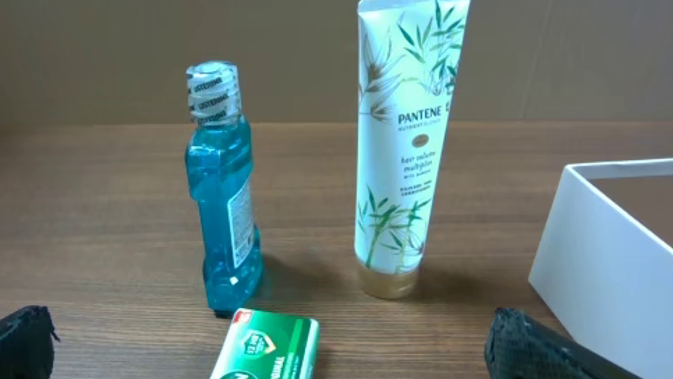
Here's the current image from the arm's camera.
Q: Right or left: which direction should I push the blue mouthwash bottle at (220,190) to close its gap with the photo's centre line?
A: Right
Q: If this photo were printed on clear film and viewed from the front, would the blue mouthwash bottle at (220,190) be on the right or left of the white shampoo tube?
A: Left
